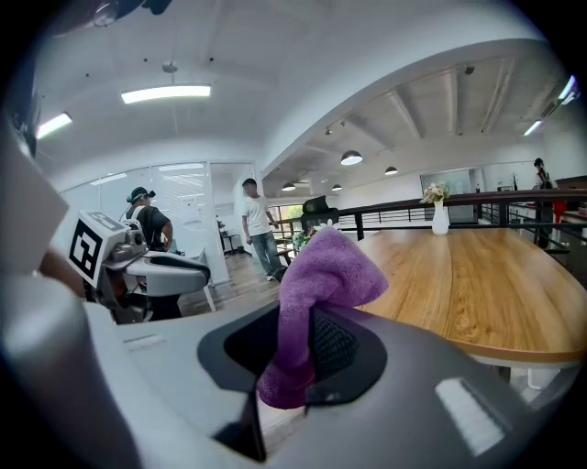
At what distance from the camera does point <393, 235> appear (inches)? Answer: 33.0
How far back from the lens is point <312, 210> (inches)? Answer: 59.9
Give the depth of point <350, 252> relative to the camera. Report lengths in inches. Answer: 4.0
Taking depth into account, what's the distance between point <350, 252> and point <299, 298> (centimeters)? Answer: 5.1
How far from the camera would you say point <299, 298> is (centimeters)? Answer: 9.3
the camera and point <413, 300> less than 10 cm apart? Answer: no
